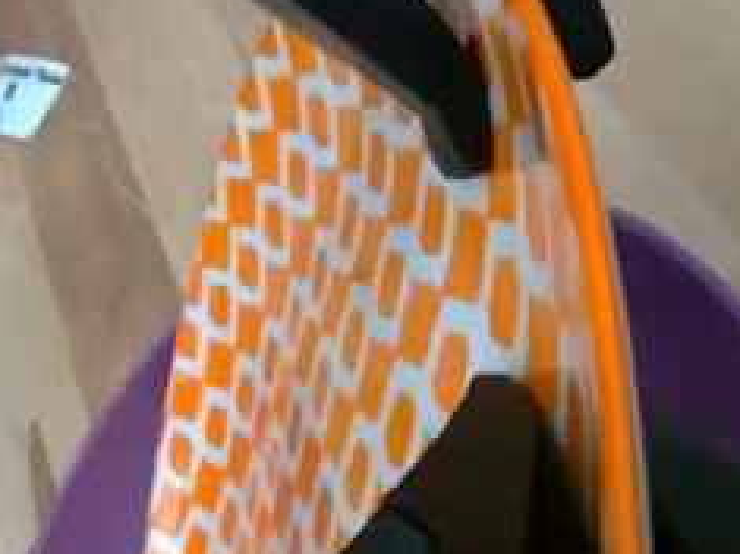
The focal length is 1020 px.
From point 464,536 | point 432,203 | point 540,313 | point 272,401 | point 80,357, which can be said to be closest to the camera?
point 464,536

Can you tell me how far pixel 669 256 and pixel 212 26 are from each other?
0.237m

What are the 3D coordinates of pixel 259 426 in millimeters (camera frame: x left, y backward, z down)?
(18, -176, 25)

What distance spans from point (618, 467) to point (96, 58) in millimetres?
367

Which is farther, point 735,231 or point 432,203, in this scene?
point 735,231

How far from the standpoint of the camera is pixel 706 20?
0.253 metres

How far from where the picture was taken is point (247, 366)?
18.1 centimetres

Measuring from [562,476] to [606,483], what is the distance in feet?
0.046

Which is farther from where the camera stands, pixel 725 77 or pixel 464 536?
pixel 725 77

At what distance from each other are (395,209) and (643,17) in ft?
0.506

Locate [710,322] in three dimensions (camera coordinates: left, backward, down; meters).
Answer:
(-0.059, -0.172, 0.008)

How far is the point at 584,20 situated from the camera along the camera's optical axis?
11.1 cm

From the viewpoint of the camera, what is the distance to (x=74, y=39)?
0.419m

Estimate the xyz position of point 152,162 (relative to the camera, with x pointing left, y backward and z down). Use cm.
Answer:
(7.3, -35.3, -3.9)

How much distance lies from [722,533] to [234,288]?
12.8 centimetres

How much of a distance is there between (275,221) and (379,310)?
1.53 inches

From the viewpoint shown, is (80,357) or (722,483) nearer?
(722,483)

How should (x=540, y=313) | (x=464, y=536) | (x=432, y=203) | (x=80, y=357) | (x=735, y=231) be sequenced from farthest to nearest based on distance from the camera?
1. (x=80, y=357)
2. (x=735, y=231)
3. (x=432, y=203)
4. (x=540, y=313)
5. (x=464, y=536)

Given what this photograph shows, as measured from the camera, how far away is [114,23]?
0.407 meters

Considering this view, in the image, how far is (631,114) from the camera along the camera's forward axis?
253 mm

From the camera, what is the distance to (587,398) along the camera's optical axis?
0.262 feet

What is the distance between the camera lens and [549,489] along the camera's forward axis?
0.089 metres

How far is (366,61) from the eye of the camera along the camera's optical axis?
108 mm
